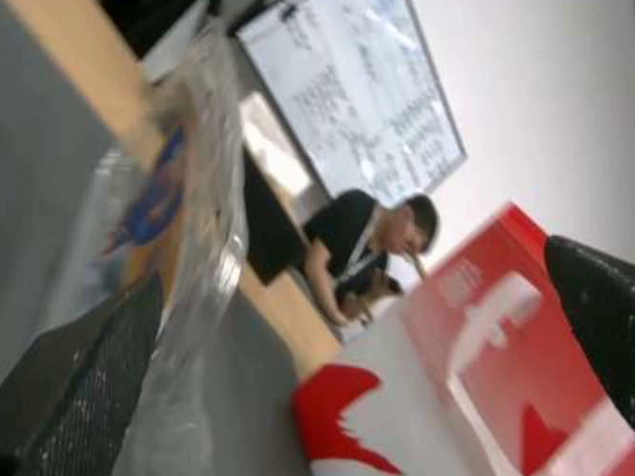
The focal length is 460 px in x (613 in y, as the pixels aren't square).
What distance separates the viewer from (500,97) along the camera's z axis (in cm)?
287.5

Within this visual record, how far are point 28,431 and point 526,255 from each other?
401 millimetres

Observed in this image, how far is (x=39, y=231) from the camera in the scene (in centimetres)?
27.7

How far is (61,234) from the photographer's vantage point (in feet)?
0.968

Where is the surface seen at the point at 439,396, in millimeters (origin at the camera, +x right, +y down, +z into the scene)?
(104, 101, 394)

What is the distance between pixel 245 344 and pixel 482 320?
9.46 inches

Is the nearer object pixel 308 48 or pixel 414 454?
pixel 414 454

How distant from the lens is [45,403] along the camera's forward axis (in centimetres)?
7.4

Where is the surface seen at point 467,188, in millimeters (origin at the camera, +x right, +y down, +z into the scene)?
(986, -245, 3033)

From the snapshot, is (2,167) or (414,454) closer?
(2,167)

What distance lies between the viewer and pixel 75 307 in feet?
0.809

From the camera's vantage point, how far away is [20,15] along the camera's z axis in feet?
1.321

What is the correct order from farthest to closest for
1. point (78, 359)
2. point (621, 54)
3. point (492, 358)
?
point (621, 54), point (492, 358), point (78, 359)

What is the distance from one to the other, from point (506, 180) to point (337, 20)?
1426 millimetres

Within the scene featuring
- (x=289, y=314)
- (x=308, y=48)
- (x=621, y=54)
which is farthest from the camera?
(x=621, y=54)

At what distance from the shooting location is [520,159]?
3.030 meters

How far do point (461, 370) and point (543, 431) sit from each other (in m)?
0.071

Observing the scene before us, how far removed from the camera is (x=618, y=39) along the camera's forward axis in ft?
9.381

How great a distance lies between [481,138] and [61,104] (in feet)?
9.442

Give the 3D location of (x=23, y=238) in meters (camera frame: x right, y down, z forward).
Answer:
(-0.169, 0.000, 0.260)

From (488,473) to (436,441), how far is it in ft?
0.143

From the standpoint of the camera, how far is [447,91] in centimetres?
280.8

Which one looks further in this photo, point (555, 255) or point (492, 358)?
point (492, 358)
